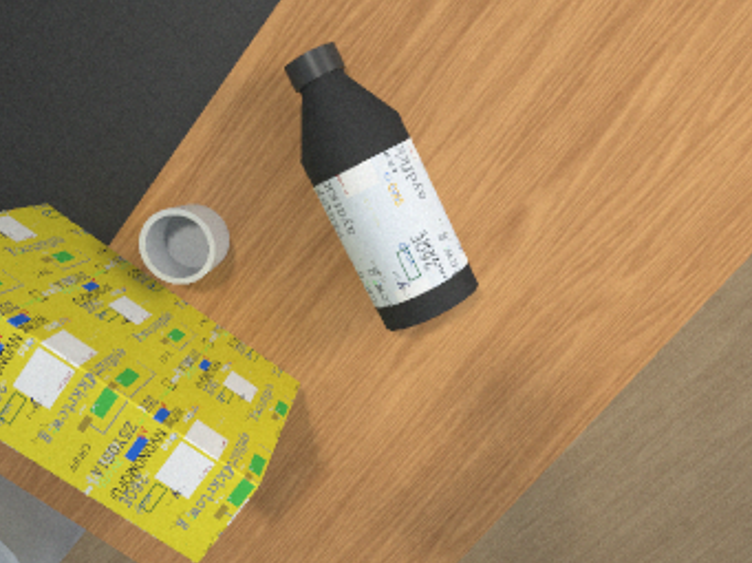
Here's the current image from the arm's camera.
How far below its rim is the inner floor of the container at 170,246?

3.1 cm

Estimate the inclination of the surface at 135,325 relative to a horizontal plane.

90 deg

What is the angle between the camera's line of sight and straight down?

11 deg

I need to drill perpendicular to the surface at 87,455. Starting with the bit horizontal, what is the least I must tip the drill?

90 deg

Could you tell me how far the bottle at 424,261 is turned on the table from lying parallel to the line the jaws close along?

64 deg

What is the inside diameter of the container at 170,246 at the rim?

3.5 cm

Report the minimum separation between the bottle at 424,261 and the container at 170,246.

6.1 cm

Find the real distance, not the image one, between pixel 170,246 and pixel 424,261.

15.9 cm

